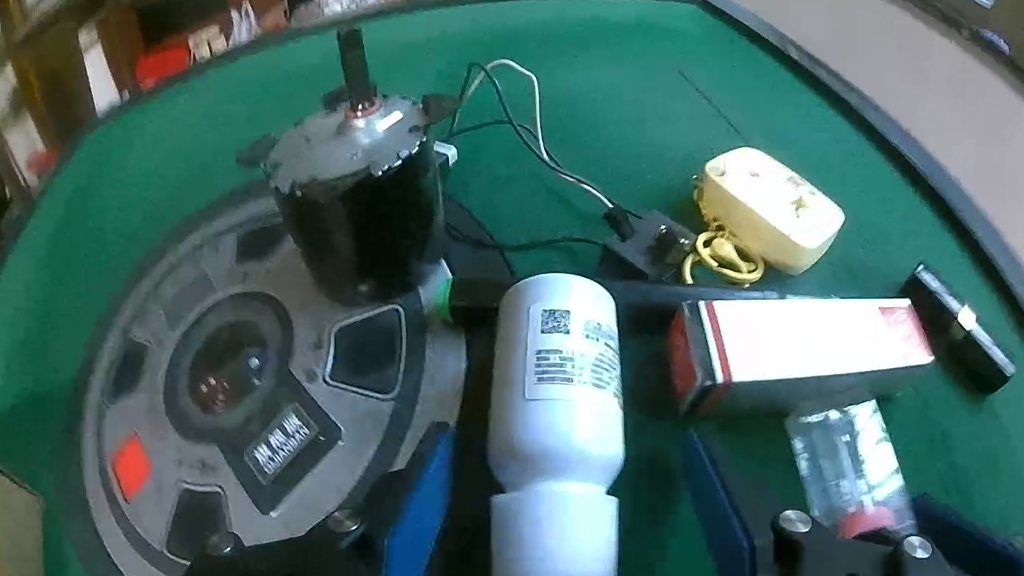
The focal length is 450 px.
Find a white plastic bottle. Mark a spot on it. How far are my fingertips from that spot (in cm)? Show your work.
Where the fingertips would meet: pixel (564, 438), depth ≈ 13.1 cm
White plastic bottle: pixel (554, 436), depth ≈ 9.8 cm
Forward = object depth − fingertip depth = 9.8 − 13.1 = -3.3 cm
Right of the fingertips ≈ -0.2 cm
Down from the fingertips ≈ -0.9 cm
Straight-line distance = √(forward² + right² + down²) = √((-3.3)² + (-0.2)² + (-0.9)²) = 3.4 cm
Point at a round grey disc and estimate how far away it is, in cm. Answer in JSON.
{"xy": [374, 416], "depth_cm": 12.9}
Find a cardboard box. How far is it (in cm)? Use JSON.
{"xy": [786, 356], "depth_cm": 12.0}
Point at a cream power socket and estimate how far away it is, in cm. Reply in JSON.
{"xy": [770, 207], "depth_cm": 16.6}
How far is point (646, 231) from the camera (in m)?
0.168
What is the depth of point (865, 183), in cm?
22.4
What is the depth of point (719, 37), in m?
0.348
